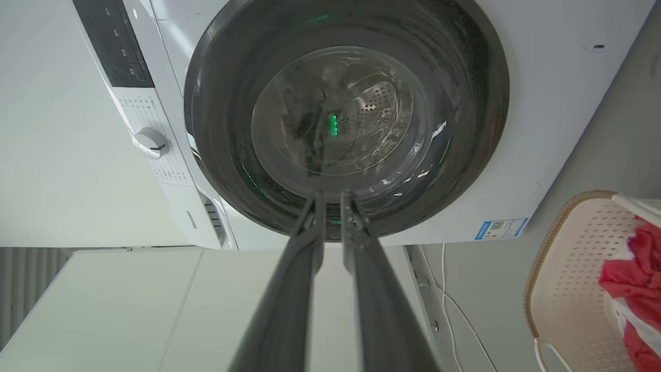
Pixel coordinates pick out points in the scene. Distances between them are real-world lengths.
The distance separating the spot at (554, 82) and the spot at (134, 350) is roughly 1598 millimeters.
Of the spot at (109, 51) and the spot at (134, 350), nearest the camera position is the spot at (109, 51).
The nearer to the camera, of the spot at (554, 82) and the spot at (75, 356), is the spot at (554, 82).
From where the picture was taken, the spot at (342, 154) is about 495 millimeters away.
